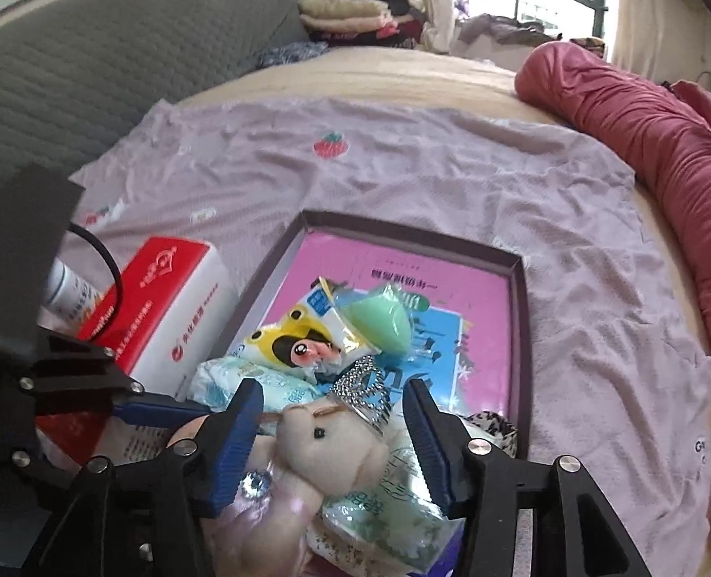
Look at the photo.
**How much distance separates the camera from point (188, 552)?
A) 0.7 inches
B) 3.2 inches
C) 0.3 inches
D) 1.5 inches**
D

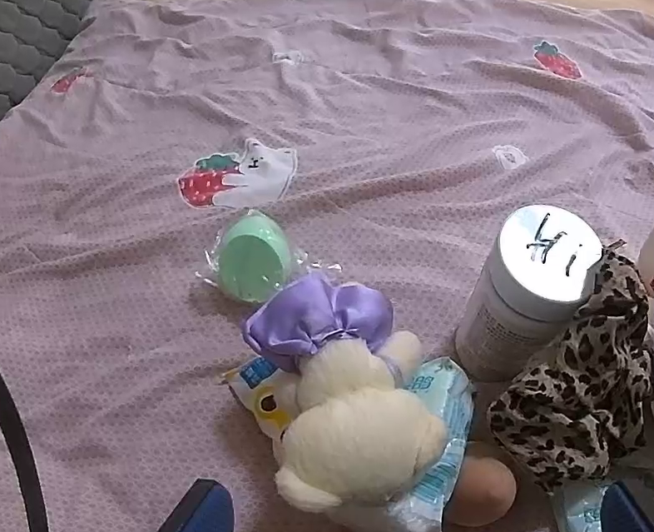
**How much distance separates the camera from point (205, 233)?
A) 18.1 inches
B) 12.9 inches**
B

